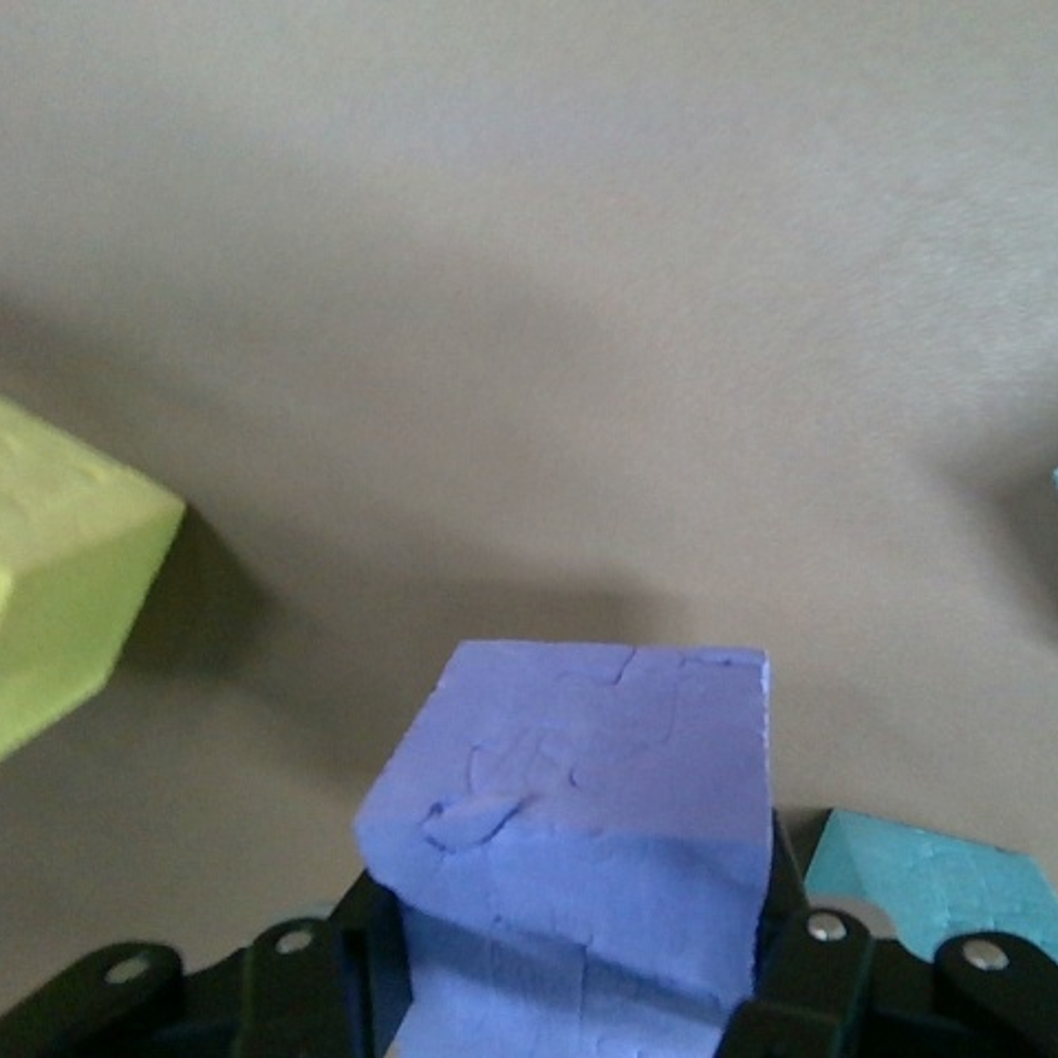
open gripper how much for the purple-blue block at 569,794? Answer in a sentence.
The purple-blue block at 569,794 has a width of 58mm.
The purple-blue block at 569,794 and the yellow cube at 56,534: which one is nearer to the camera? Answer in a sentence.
Of the purple-blue block at 569,794 and the yellow cube at 56,534, the shallower in depth is the purple-blue block.
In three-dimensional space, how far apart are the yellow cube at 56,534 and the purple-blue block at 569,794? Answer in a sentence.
From the yellow cube at 56,534 to the purple-blue block at 569,794 it is 124mm.
